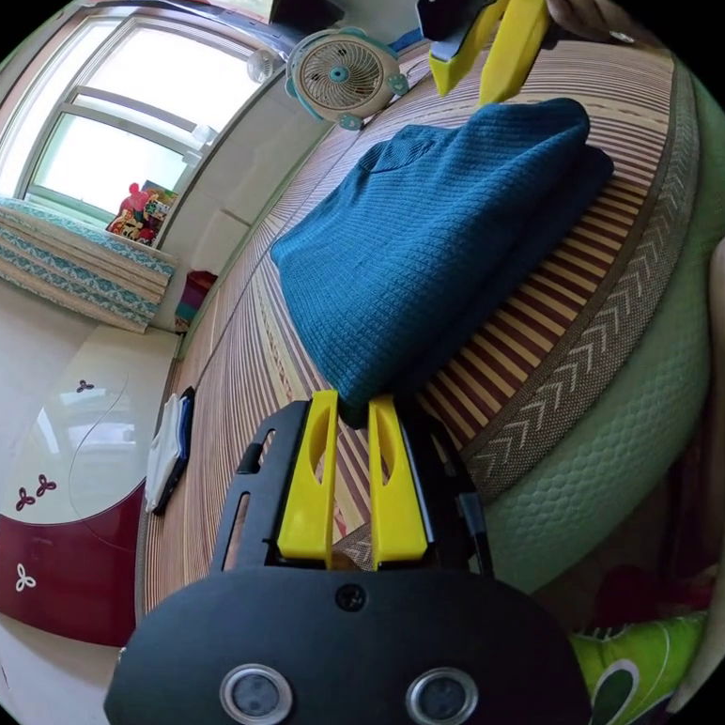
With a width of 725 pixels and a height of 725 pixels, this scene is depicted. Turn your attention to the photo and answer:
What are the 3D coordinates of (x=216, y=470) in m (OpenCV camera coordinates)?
(-0.333, 0.241, 0.509)

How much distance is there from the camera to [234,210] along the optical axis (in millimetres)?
2066

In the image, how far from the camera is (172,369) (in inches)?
84.01

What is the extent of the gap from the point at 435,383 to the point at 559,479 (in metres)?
0.13

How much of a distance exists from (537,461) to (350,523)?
0.18 m

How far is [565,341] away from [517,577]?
0.566ft

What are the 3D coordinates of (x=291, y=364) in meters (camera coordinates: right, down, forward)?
(-0.114, 0.002, 0.417)

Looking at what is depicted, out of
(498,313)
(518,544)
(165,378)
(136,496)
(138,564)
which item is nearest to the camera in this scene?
(518,544)

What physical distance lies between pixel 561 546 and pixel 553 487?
0.143 feet

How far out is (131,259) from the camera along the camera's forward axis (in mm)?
1856

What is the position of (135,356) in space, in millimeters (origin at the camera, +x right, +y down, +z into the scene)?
(-2171, -125, 1968)

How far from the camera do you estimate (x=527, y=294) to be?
19.0 cm

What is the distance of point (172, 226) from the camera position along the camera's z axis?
197.9cm

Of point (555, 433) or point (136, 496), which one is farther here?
point (136, 496)

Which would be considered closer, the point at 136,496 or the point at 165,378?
the point at 136,496

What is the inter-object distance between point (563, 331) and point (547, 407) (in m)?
0.06

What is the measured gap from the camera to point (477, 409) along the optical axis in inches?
7.57

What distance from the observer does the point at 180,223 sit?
1.99m

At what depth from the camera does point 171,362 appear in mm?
2204

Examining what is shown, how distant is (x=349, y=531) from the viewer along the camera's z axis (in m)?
0.23

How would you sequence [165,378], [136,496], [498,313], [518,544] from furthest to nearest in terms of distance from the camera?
1. [165,378]
2. [136,496]
3. [498,313]
4. [518,544]

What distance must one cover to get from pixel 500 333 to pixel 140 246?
2.99 m

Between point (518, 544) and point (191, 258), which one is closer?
point (518, 544)
